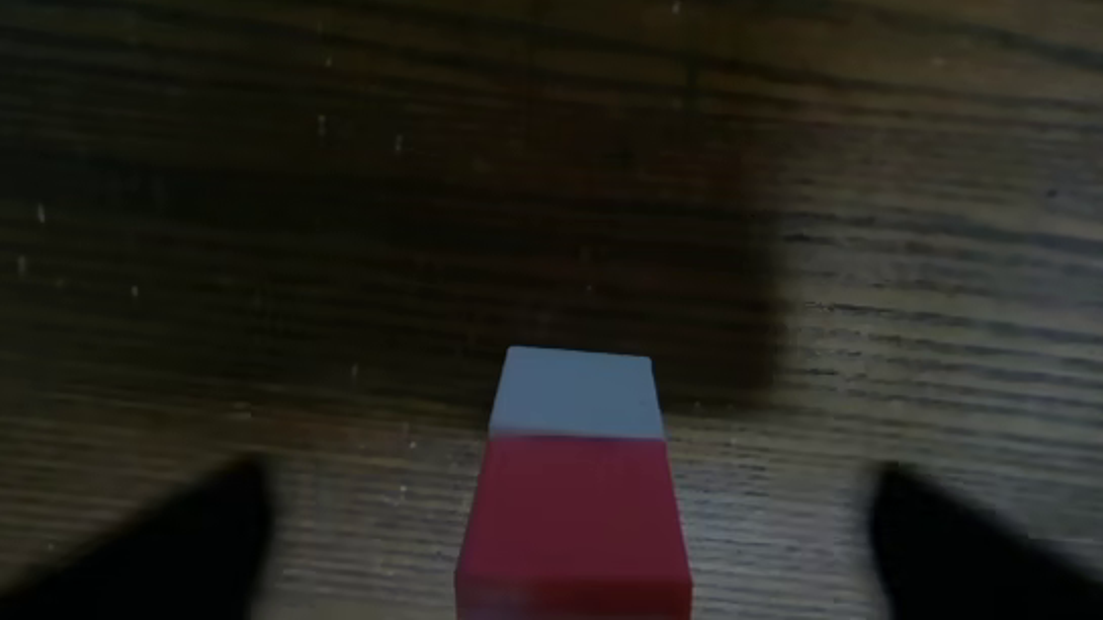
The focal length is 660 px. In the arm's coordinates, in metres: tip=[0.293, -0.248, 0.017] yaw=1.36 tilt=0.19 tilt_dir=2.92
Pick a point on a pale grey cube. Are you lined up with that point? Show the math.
Pale grey cube: at (575, 394)
Where the gripper would land: (566, 410)
Gap right in the image ≈ 0.002 m
Gap up in the image ≈ 0.012 m
Image right, in the arm's axes = (cos(yaw), sin(yaw)) = (cos(1.36), sin(1.36)) = (0.209, 0.978)
Image up, in the arm's axes = (-sin(yaw), cos(yaw)) = (-0.978, 0.209)
Move = gap right · image right + gap up · image up = 0.002 · (0.209, 0.978) + 0.012 · (-0.978, 0.209) = (-0.011, 0.004) m
Goal = tip + move = (0.293, -0.248) + (-0.011, 0.004) = (0.282, -0.244) m
Distance to move = √((-0.011)² + 0.004²) = 0.012 m
Lined up (within 0.02 m)? 0.012 < 0.02, so yes
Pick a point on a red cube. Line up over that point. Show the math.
Red cube: at (575, 550)
Where the gripper would land: (566, 410)
Gap right in the image ≈ 0.002 m
Gap up in the image ≈ 0.010 m, after correcting for the viewing angle (in raw pixels, the point is below the landing spot)
Image right, in the arm's axes = (cos(yaw), sin(yaw)) = (cos(1.36), sin(1.36)) = (0.209, 0.978)
Image up, in the arm's axes = (-sin(yaw), cos(yaw)) = (-0.978, 0.209)
Move = gap right · image right + gap up · image up = 0.002 · (0.209, 0.978) + 0.010 · (-0.978, 0.209) = (-0.009, 0.004) m
Goal = tip + move = (0.293, -0.248) + (-0.009, 0.004) = (0.284, -0.244) m
Distance to move = √((-0.009)² + 0.004²) = 0.010 m
Already lined up (within 0.02 m)? 0.010 < 0.02, so yes
